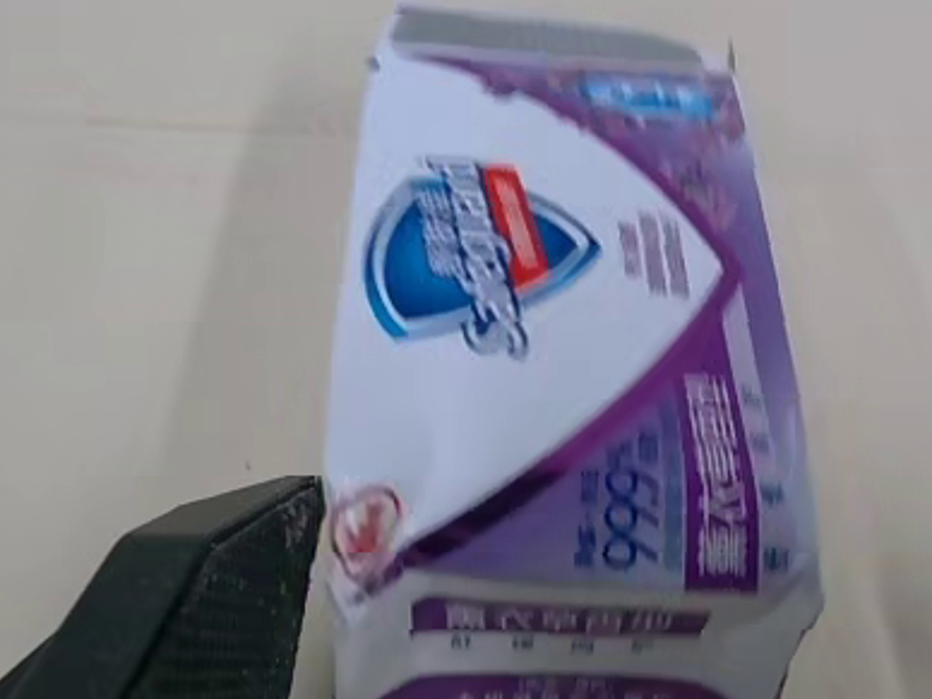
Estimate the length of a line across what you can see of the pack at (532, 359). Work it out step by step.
Physical span ≈ 5.4 cm
Edges: (333, 358), (791, 361)
Apparent span = √((791 - 333)² + (361 - 358)²) = 458 px
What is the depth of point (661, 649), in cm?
10.5
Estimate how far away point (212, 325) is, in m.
0.146
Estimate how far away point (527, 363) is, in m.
0.108
